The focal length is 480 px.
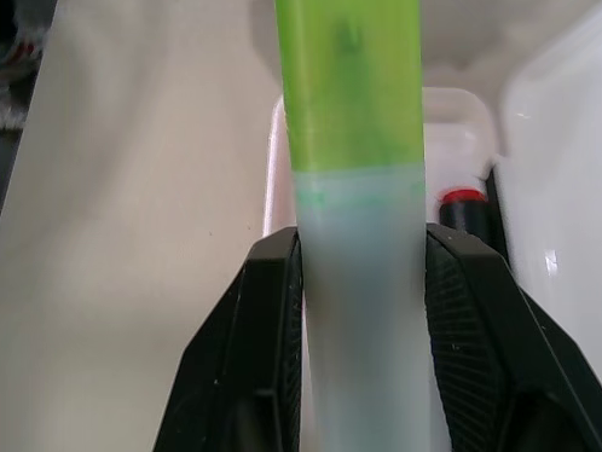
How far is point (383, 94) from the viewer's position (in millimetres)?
84

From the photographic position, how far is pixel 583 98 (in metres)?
0.16

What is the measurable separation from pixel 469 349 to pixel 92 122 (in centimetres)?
21.6

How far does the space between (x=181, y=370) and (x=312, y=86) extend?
51 mm

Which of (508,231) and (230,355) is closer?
(230,355)

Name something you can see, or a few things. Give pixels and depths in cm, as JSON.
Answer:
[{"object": "green highlighter", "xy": [349, 93], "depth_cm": 8.3}]

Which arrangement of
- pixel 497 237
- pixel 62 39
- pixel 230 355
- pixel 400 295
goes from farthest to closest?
pixel 62 39, pixel 497 237, pixel 400 295, pixel 230 355

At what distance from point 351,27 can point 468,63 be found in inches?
6.38

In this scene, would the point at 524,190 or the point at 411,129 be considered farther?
the point at 524,190

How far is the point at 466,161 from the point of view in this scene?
0.637 ft

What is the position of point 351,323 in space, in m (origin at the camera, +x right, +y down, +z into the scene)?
(0.010, 0.019, 0.093)

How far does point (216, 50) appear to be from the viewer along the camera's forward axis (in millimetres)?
243

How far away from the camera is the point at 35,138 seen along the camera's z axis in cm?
23.0

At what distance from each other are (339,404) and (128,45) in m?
0.22

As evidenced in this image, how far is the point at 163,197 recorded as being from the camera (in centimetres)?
21.5

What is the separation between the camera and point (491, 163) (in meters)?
0.19

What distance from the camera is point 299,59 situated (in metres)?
0.08

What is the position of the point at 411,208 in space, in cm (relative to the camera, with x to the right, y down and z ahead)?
(2.1, -0.3, 9.0)
